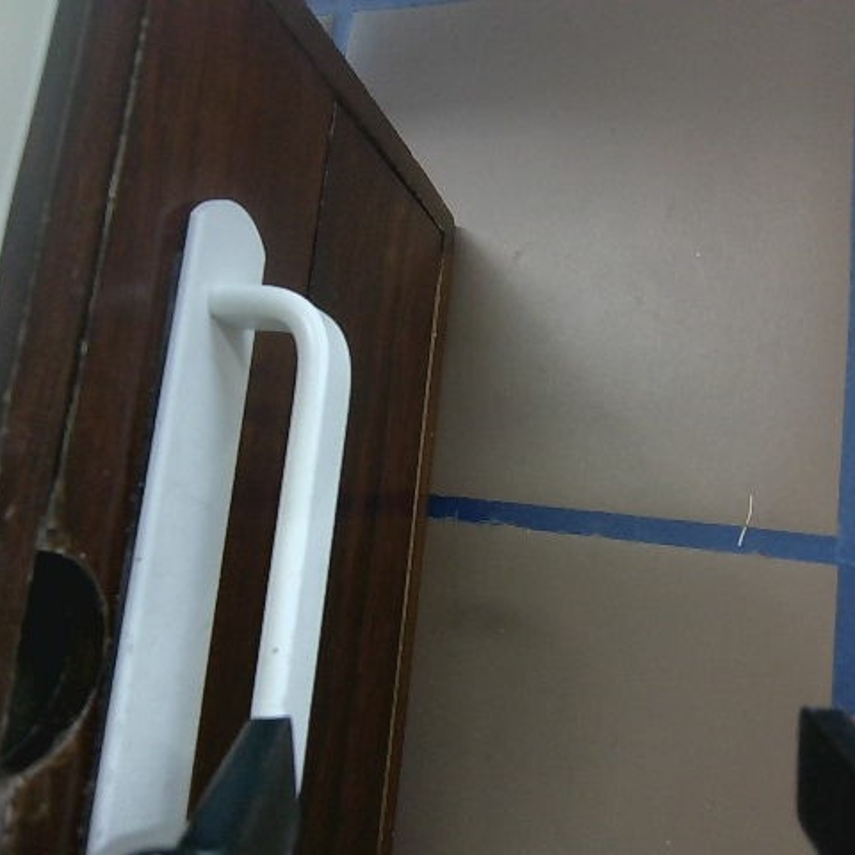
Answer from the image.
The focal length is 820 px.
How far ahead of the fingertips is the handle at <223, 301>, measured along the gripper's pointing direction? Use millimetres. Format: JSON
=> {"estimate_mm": 33}
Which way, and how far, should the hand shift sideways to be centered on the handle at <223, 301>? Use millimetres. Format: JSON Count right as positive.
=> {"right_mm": -69}
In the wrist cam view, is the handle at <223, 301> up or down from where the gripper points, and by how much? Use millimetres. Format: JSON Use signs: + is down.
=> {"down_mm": -85}
